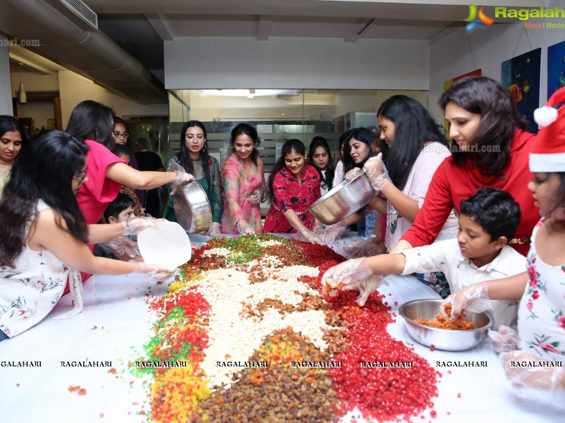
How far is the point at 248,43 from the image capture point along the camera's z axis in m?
5.52

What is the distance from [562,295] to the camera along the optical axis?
0.99 m

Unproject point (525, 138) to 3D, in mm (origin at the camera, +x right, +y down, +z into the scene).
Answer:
(937, -283, 1520)

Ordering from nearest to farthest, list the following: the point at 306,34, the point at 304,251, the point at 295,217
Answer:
the point at 304,251 < the point at 295,217 < the point at 306,34

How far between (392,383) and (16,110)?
9562 mm

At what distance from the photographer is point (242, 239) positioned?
9.00 ft

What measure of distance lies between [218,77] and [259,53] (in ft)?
2.25

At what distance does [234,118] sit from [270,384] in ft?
17.2

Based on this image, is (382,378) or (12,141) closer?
(382,378)

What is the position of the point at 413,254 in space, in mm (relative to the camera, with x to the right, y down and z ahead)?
(539, 178, 1614)

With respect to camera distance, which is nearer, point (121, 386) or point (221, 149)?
point (121, 386)

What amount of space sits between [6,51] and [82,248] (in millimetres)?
3621

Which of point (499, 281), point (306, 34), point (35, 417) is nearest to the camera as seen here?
point (35, 417)

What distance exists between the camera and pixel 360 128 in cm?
308

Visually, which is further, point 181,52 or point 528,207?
point 181,52

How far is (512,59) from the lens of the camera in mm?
3911

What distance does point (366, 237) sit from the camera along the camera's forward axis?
9.87ft

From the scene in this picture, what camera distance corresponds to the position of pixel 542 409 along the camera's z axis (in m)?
1.05

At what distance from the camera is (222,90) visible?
5727 mm

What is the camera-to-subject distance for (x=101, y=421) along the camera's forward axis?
1.03 meters

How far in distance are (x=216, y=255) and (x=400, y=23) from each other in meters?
4.20

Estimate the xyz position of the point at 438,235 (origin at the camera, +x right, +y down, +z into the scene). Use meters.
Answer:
(0.77, 0.12, 1.93)

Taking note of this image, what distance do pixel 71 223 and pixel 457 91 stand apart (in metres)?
1.57
